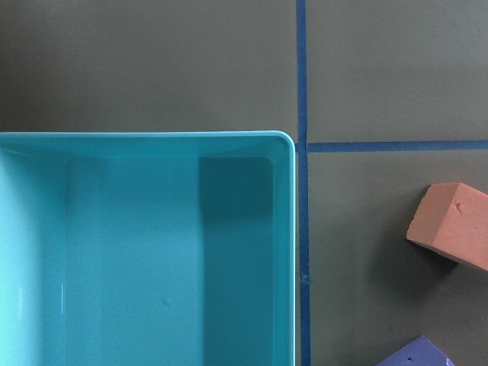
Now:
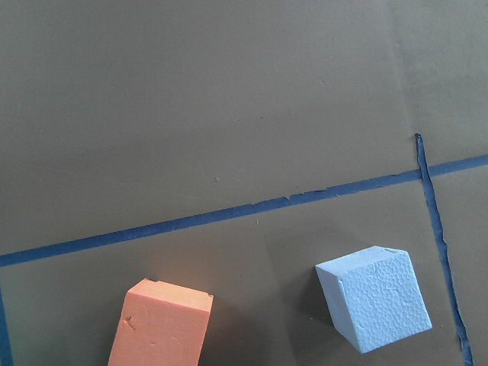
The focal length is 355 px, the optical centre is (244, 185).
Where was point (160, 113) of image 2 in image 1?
[464, 46]
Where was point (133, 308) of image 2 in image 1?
[464, 197]
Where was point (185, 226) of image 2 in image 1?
[469, 148]
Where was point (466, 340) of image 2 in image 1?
out of view
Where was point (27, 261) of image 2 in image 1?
[333, 151]
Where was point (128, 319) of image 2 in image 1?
[457, 204]
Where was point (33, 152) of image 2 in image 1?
[351, 61]
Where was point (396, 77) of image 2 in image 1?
out of view
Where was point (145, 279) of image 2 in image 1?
[431, 185]
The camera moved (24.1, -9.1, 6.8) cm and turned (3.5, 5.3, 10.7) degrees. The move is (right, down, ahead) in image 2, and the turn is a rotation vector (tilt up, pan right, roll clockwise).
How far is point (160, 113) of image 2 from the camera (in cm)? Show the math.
Same point in image 1: (464, 46)
Lens distortion: small
Corrected for the turn = (464, 46) rotated by (-3.5, -5.3, -10.7) degrees = (392, 44)
Parallax in x = 392 − 160 = 232 px
Pixels from centre = 392 − 244 = 148 px
Depth = (focal length × move right − pixels from centre × move ahead) / parallax = (355 × 24.1 − 148 × 6.8) / 232 = (8555.5 − 1006.4) / 232 = 7549.1 / 232 = 32.5 cm
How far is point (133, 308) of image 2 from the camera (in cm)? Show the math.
Same point in image 1: (464, 197)
Lens distortion: small
Corrected for the turn = (464, 197) rotated by (-3.5, -5.3, -10.7) degrees = (422, 181)
Parallax in x = 422 − 133 = 289 px
Pixels from centre = 422 − 244 = 178 px
Depth = (focal length × move right − pixels from centre × move ahead) / parallax = (355 × 24.1 − 178 × 6.8) / 289 = (8555.5 − 1210.4) / 289 = 7345.1 / 289 = 25.4 cm
